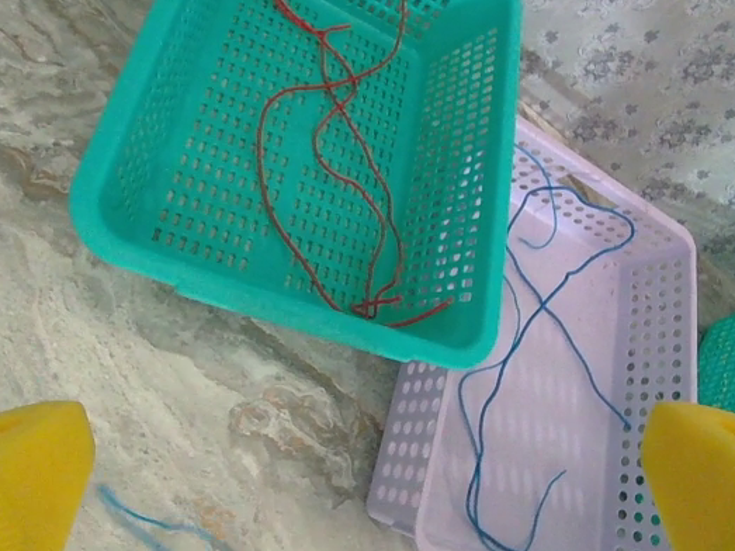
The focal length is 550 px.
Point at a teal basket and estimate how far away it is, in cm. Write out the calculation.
Position in the image: (165, 196)
Opposite edges: (133, 47), (510, 160)
Size in the image = √((510 - 133)² + (160 - 47)²) = 394 px
True size ≈ 26.4 cm
Depth = focal length × true size / size in the image = 550 × 26.4 / 394 = 36.9 cm
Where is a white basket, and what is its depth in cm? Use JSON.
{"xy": [627, 309], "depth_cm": 55.9}
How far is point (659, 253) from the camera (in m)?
0.55
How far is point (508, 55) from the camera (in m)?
0.45
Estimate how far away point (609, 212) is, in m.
0.53
